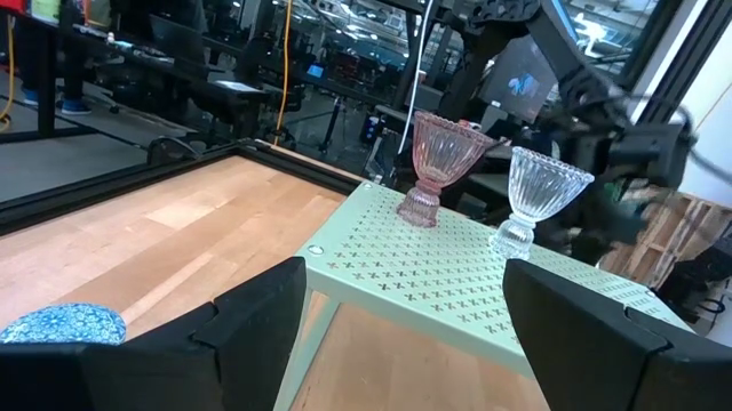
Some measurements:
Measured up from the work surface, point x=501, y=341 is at 14.0 cm.
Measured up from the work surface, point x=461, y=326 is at 14.0 cm.
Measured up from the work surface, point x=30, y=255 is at 0.0 cm.
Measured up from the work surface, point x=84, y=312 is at 4.1 cm.
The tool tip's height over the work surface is 19.6 cm.
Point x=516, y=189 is 20.0 cm above the work surface.
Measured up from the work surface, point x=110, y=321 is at 4.1 cm.
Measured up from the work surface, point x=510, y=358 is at 13.6 cm.
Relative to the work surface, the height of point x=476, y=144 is 22.1 cm.
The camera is 24.7 cm above the work surface.
